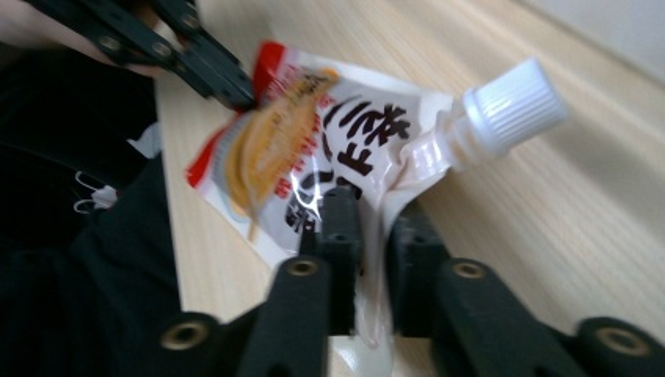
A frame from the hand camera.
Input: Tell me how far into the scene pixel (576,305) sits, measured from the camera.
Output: 8.7cm
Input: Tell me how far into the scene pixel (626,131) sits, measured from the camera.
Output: 9.5cm
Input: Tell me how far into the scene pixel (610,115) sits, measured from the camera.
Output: 9.9cm
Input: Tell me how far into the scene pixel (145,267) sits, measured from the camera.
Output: 26.1cm
